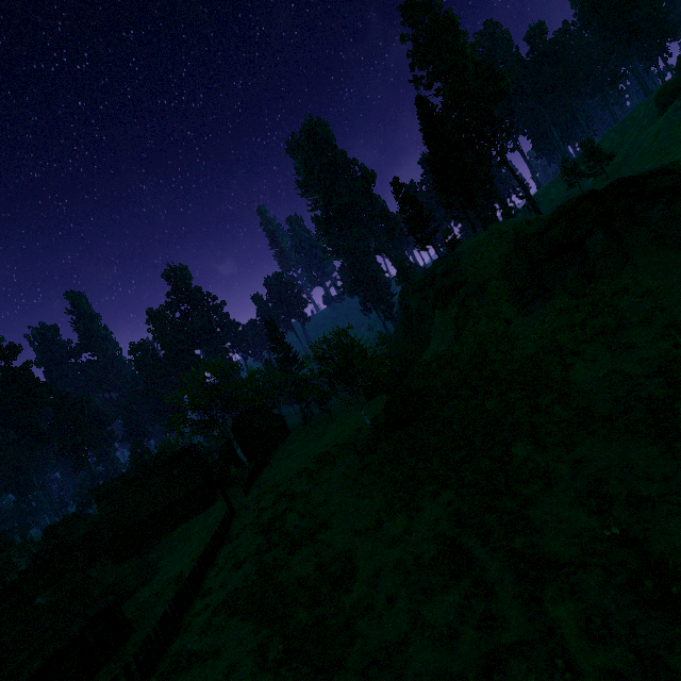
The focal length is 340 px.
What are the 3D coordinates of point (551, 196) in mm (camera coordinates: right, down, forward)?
(49586, -33849, 79938)

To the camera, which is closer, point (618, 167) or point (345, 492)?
point (345, 492)

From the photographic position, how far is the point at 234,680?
44.6ft

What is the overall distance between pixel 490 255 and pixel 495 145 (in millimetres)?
34963

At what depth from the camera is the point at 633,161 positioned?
51.7m

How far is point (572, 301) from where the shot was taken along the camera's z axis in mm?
23984

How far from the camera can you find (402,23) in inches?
2228

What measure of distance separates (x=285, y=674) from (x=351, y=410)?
125 feet

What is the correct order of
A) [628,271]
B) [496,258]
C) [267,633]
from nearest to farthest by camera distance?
[267,633] < [628,271] < [496,258]

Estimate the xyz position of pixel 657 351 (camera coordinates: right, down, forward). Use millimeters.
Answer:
(15340, 541, 16500)

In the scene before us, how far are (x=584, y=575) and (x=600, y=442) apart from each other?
20.7 feet

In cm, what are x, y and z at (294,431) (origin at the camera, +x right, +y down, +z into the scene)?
(-883, 1735, 6494)

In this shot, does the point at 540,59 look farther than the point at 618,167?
Yes

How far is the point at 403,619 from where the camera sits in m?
13.0

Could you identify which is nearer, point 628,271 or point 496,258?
point 628,271

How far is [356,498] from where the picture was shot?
920 inches

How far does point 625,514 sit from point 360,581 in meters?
11.5

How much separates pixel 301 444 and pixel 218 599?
3201 cm

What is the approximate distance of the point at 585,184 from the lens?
68312 mm

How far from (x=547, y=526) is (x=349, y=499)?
14.0 m

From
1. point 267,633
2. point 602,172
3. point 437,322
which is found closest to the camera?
point 267,633

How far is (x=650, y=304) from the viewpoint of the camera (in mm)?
19062

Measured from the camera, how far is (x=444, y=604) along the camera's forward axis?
12469 mm
